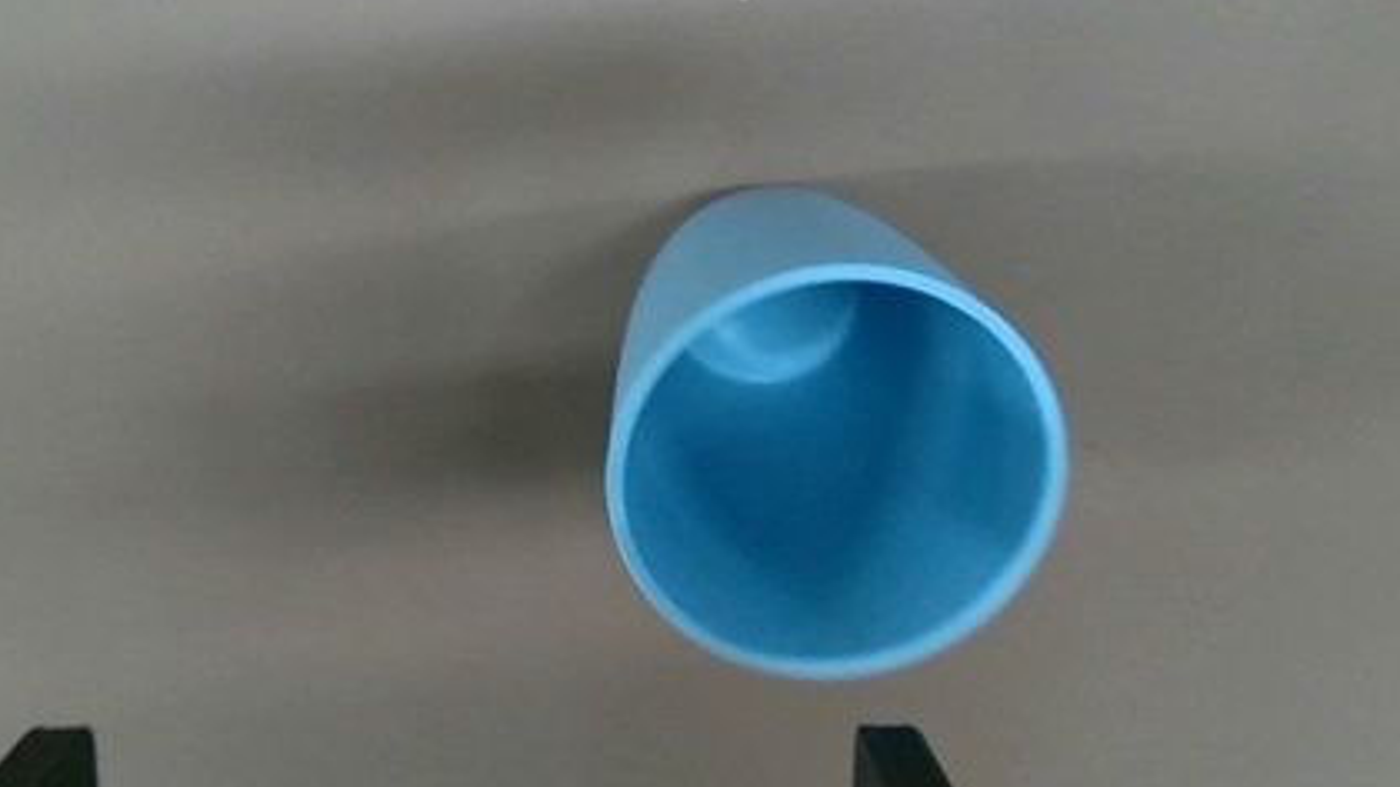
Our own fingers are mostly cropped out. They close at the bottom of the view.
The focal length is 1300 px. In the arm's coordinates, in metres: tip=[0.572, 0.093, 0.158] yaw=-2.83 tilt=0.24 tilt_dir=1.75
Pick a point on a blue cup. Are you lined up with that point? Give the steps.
Blue cup: at (835, 428)
Going straight down, the gripper lands at: (536, 313)
Offset right in the picture ≈ 0.070 m
Offset up in the picture ≈ -0.023 m
Picture right, in the arm's axes = (cos(yaw), sin(yaw)) = (cos(-2.83), sin(-2.83)) = (-0.952, -0.307)
Picture up, in the arm's axes = (-sin(yaw), cos(yaw)) = (0.307, -0.952)
Move = offset right * picture right + offset up * picture up = 0.070 * (-0.952, -0.307) + (-0.023) * (0.307, -0.952) = (-0.074, 0.000) m
New position = tip + move = (0.572, 0.093) + (-0.074, 0.000) = (0.498, 0.093) m
Distance to move = sqrt((-0.074)^2 + 0.000^2) = 0.074 m
Lined up (within 0.02 m)? 0.074 >= 0.02, so no
